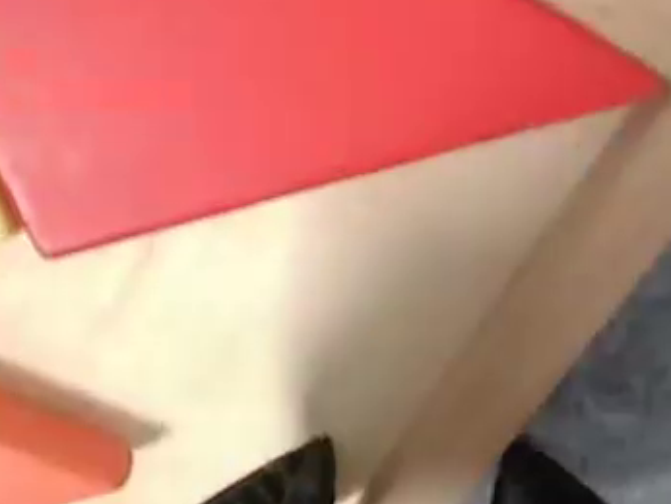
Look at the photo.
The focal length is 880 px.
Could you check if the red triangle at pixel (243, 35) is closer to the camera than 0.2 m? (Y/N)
Y
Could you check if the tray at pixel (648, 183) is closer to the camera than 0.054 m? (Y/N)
N
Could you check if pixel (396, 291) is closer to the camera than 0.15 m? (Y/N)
Y
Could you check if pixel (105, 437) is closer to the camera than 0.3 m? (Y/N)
Y
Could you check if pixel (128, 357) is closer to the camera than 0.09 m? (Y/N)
N
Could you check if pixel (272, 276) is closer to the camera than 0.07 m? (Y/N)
N
